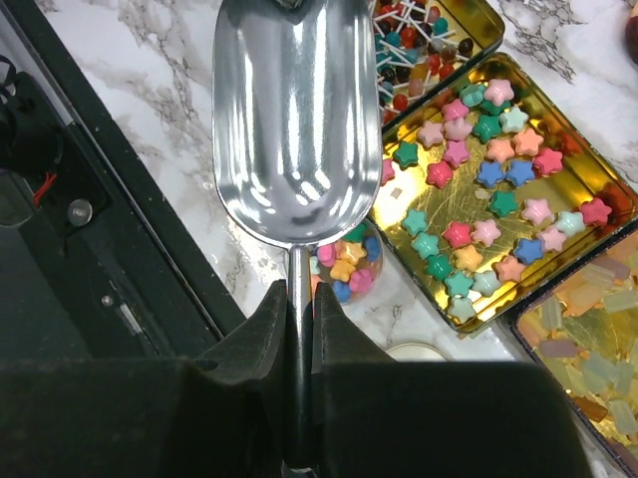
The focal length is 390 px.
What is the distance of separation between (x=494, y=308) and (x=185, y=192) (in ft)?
1.049

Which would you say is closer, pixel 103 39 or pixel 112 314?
pixel 112 314

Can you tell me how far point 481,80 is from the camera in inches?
13.83

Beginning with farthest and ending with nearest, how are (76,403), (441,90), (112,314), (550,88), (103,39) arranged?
(103,39), (112,314), (550,88), (441,90), (76,403)

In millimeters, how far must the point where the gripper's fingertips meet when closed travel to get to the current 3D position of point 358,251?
195

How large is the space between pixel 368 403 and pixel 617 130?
420 mm

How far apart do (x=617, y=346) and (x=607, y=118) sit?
0.653 ft

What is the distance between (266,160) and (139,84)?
385 millimetres

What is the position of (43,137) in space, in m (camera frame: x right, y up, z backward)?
(-0.294, 0.109, -0.409)

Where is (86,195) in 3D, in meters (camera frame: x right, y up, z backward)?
(-0.257, 0.050, -0.423)

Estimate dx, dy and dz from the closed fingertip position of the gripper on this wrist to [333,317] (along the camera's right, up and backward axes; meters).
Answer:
(0.009, -0.001, 0.043)

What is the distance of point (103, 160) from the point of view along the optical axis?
0.435 m

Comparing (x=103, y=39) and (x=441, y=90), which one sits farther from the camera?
(x=103, y=39)

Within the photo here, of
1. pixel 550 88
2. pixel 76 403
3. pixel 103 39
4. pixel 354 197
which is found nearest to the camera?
pixel 76 403

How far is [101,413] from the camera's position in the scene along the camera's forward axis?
0.101 ft

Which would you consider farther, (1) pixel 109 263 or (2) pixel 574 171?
(1) pixel 109 263

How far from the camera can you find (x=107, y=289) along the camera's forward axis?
414 mm

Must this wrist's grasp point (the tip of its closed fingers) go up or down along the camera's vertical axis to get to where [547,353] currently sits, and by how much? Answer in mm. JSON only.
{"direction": "down", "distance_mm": 75}

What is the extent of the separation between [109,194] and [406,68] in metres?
0.336

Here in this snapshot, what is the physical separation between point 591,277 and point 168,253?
0.396 m

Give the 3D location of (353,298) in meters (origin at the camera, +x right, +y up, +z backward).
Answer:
(0.029, -0.052, -0.359)

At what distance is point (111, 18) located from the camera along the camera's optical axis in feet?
1.458

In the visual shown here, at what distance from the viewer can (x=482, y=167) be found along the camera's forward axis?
13.44 inches

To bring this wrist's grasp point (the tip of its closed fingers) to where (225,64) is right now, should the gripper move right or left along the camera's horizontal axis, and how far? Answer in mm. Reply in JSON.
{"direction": "left", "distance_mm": 26}

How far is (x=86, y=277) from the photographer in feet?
1.377

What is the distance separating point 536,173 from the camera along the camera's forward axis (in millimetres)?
343

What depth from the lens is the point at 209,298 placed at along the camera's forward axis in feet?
1.308
